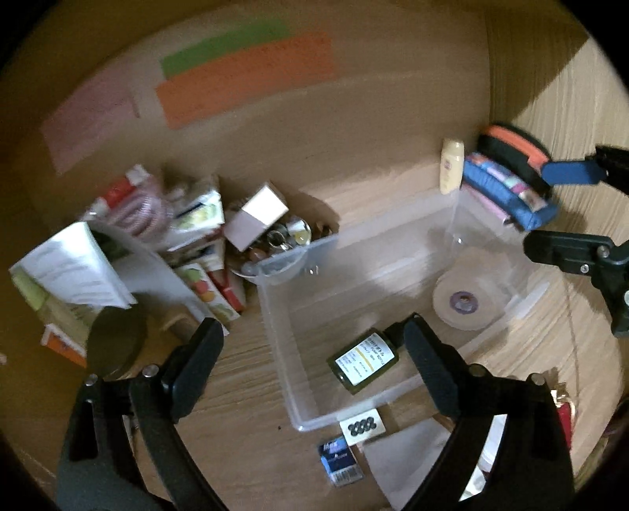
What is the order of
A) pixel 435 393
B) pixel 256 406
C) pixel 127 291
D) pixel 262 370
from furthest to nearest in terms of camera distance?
pixel 262 370, pixel 256 406, pixel 127 291, pixel 435 393

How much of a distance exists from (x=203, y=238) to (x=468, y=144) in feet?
1.48

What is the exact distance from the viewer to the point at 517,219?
0.877 feet

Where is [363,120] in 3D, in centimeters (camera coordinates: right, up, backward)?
(6.2, 17.3, -26.9)

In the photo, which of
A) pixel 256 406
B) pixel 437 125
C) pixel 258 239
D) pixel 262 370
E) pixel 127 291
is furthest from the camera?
pixel 437 125

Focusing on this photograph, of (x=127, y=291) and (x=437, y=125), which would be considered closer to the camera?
(x=127, y=291)

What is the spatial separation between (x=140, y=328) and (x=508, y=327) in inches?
13.75

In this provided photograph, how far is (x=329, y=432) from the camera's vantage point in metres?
0.17

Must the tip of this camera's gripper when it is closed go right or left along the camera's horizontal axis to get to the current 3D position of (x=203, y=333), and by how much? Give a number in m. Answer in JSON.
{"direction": "left", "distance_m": 0.046}

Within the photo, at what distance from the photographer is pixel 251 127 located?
232 millimetres

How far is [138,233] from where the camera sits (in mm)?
162

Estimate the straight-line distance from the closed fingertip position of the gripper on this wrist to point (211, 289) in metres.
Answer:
0.12

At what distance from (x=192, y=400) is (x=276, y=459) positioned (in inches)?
6.09

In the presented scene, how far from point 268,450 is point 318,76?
0.38 meters

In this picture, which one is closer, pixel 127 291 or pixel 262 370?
pixel 127 291

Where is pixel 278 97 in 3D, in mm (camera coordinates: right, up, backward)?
(-39, 172, -220)

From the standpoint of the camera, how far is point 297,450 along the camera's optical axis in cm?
16.1

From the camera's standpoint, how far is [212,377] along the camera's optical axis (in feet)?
0.73

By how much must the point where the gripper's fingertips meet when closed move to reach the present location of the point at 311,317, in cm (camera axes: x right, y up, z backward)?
(-0.2, -3.2, -12.8)

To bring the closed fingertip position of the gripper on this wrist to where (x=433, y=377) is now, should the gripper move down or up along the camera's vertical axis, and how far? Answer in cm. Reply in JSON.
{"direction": "down", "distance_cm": 2.1}

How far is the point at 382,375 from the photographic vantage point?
0.20 meters

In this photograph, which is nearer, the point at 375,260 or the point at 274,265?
the point at 274,265

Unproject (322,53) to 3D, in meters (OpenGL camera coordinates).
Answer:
(0.009, 0.224, -0.199)

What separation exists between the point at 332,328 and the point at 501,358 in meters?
0.18

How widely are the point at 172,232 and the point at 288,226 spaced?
135 millimetres

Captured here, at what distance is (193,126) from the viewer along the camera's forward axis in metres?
0.21

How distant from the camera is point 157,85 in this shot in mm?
159
